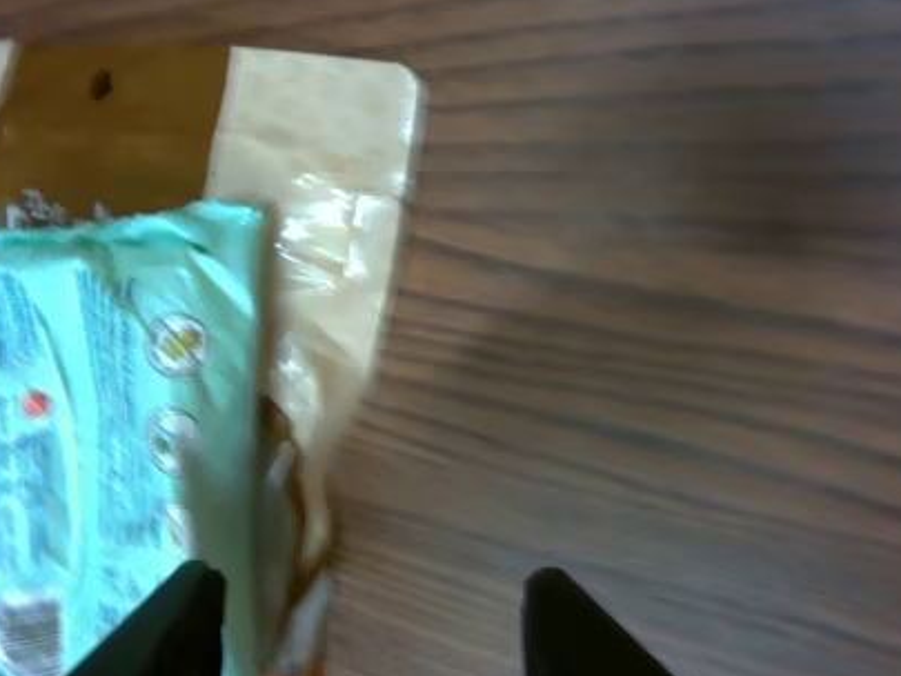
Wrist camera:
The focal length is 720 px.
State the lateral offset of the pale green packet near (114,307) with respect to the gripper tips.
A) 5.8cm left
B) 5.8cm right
A)
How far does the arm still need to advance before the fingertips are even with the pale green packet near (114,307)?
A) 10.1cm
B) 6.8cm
B)
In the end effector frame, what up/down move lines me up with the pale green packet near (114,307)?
1.4cm up
